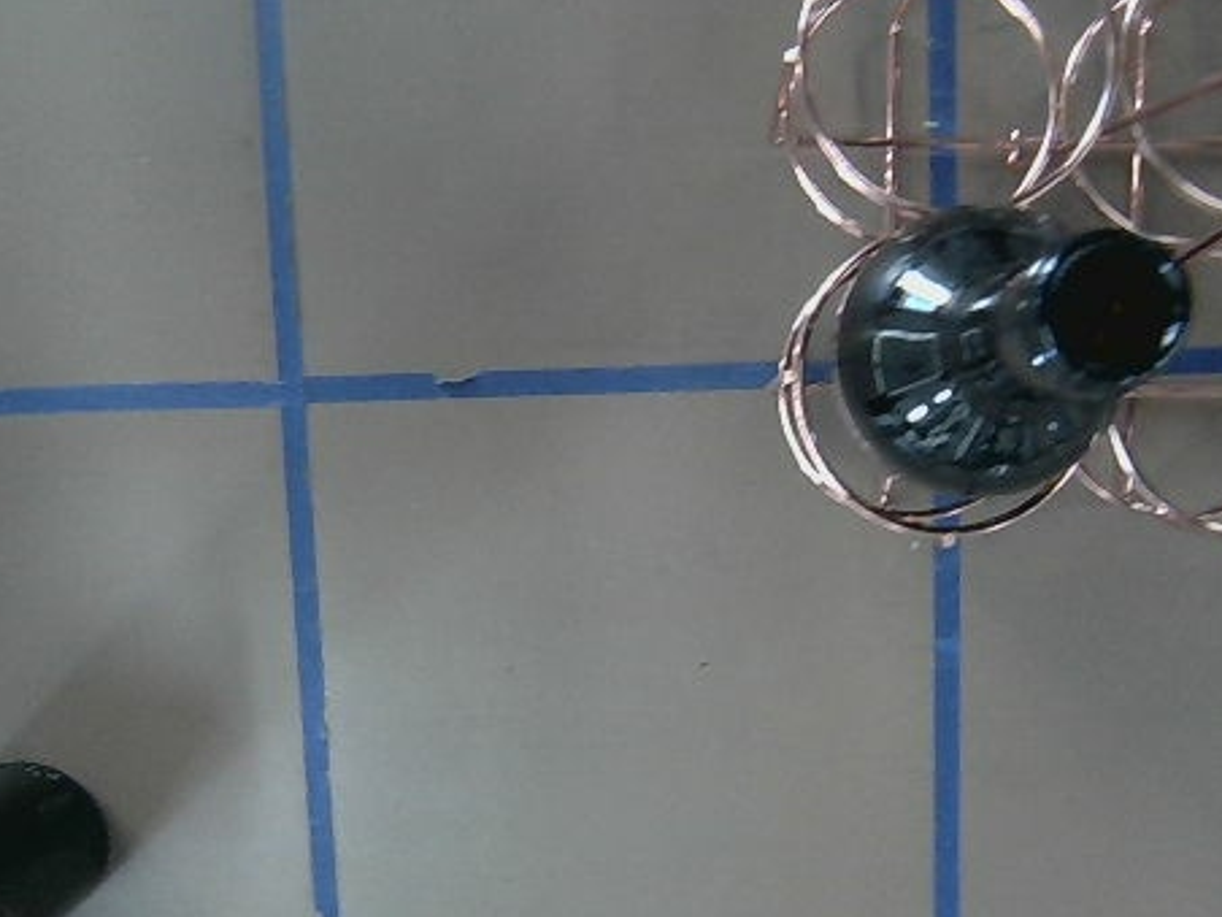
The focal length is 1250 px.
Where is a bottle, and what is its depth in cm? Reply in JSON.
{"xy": [1001, 331], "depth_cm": 22.8}
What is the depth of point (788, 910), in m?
0.49
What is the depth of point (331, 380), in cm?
47.0
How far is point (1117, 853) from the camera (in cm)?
48.0
